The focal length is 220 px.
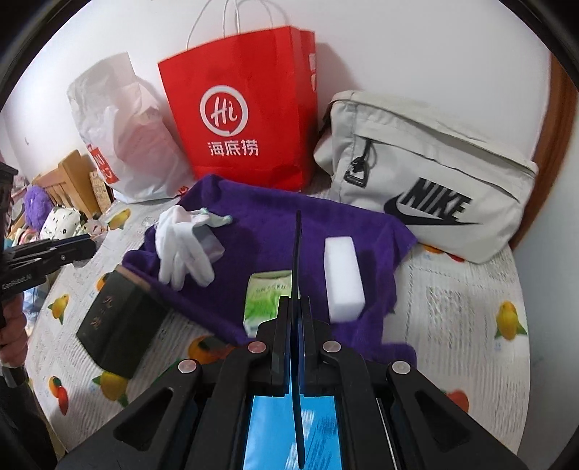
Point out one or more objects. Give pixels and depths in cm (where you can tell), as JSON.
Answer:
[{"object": "thin dark flat sheet", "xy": [299, 253]}, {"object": "towel", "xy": [275, 231], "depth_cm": 31.9}, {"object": "sponge", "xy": [343, 278], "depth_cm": 20.6}, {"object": "glove", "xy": [181, 249], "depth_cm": 23.8}, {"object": "dark green box", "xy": [119, 326], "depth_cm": 17.2}, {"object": "grey Nike bag", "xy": [430, 181], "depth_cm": 22.8}]

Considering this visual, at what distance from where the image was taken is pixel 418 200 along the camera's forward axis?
24.5 centimetres

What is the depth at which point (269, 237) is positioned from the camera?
313 millimetres

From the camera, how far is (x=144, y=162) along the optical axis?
0.324m

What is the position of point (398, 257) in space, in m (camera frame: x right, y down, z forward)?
(0.129, 0.015, 0.255)

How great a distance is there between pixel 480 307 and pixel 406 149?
0.233 meters

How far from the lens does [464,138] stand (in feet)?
0.633

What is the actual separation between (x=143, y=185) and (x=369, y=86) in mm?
458

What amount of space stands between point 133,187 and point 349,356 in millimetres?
465

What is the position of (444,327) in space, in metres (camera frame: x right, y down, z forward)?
(0.180, 0.097, 0.209)

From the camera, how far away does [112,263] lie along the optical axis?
30.5 centimetres

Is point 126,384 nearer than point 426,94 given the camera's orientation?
Yes

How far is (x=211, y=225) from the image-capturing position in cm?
32.0

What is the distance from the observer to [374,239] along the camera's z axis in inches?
10.97

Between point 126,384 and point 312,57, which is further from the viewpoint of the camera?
point 312,57

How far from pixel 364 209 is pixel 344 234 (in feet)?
0.148

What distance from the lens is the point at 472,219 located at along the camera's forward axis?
223mm

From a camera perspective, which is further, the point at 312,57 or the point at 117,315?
the point at 312,57
